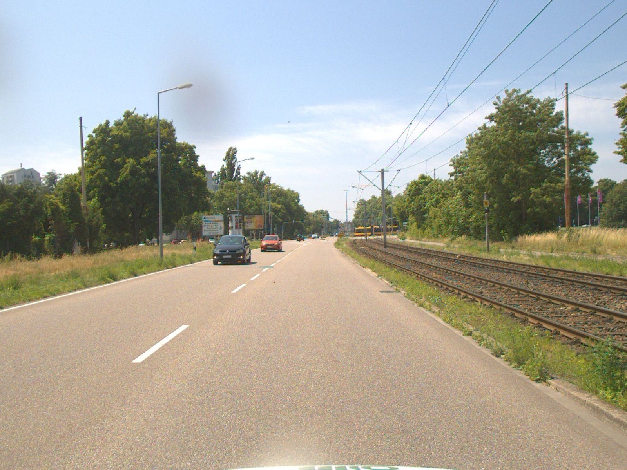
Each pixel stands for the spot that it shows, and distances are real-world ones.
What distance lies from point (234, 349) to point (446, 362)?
9.06 ft

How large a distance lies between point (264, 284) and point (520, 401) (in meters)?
14.0

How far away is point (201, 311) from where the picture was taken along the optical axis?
12741 millimetres

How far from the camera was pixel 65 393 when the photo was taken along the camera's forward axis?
6.21 m

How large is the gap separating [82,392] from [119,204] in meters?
64.5

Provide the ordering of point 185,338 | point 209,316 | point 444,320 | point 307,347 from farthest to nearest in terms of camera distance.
point 209,316, point 444,320, point 185,338, point 307,347

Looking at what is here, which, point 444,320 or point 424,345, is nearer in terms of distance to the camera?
point 424,345

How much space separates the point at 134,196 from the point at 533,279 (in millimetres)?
54777

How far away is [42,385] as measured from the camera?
655 centimetres

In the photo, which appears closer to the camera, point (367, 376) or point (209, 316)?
point (367, 376)

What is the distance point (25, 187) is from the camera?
37859mm

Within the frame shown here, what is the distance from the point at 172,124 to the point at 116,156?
8137 millimetres

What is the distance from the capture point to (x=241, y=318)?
11.6 m

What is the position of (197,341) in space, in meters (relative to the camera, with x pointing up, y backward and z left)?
(-1.47, -9.22, 1.68)

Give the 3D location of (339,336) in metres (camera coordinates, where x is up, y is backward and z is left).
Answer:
(-1.47, -9.62, -0.40)

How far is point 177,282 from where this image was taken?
20.5m

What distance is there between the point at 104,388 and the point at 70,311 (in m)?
7.49

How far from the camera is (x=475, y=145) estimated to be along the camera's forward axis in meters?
55.6

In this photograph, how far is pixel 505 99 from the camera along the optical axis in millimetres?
54611

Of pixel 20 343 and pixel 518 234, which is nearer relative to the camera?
pixel 20 343

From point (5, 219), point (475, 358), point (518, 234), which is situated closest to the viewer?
point (475, 358)

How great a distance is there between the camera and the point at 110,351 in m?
8.32

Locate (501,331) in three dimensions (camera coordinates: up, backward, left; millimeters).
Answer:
(-1425, -9833, -2911)
